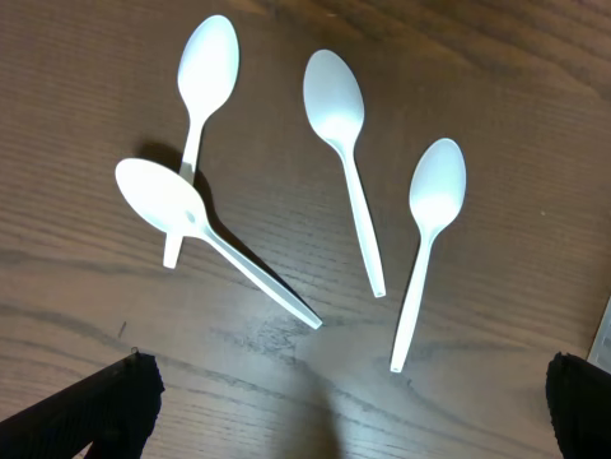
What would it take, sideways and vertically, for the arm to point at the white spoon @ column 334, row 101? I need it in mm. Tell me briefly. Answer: Go 9mm to the left and 30mm up.
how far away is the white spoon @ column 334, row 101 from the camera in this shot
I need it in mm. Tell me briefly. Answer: The camera is 266mm from the white spoon @ column 334, row 101.
